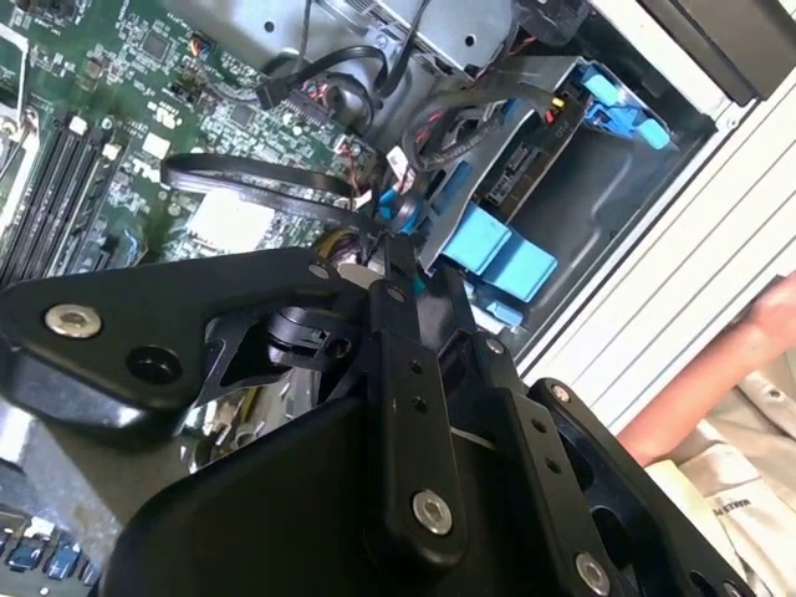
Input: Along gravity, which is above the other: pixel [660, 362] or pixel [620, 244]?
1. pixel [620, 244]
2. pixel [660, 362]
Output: 1
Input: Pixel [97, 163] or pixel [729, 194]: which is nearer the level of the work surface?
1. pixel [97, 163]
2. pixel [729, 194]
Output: 2
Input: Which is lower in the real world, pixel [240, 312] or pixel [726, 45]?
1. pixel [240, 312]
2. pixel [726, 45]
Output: 2
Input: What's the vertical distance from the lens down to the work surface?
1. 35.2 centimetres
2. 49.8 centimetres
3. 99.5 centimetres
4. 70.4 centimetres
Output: 1
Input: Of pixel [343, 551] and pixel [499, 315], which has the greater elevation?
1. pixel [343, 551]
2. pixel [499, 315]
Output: 1
